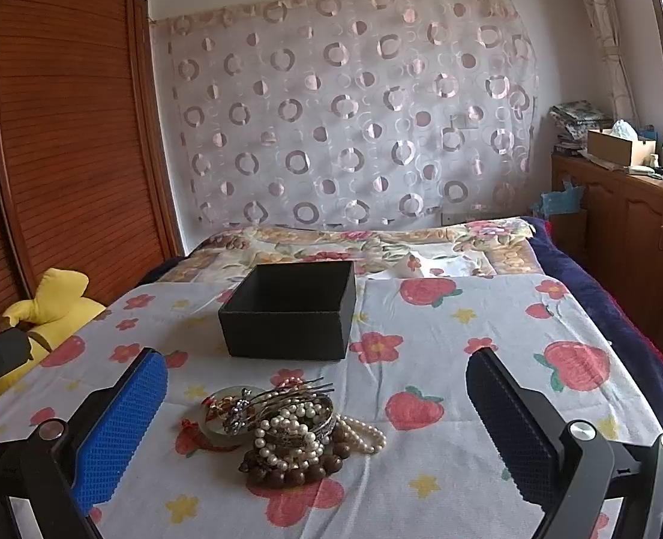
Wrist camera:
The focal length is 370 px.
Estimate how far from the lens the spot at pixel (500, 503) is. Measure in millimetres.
191 mm
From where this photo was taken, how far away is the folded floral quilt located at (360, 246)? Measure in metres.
1.436 m
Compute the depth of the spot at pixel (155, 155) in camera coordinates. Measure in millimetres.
1352 mm
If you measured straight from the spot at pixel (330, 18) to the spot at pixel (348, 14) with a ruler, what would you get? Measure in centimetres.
10.7 cm
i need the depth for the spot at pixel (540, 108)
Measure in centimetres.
184.4 cm
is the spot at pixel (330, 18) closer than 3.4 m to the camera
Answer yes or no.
yes
